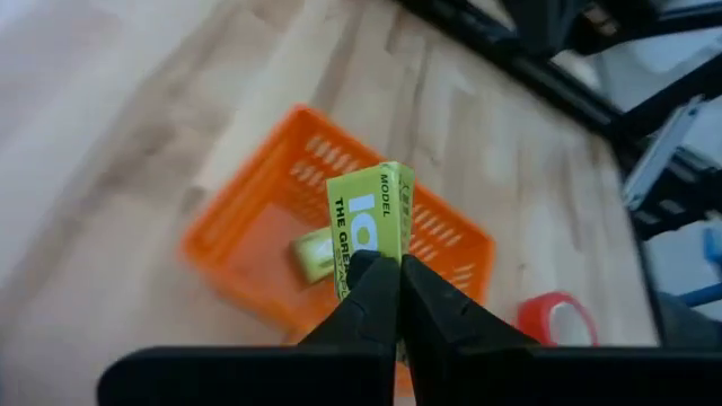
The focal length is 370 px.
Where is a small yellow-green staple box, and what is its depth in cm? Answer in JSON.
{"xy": [372, 192], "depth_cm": 10.9}
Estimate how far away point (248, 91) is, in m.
0.31
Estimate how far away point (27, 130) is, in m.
0.22
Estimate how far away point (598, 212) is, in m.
0.50
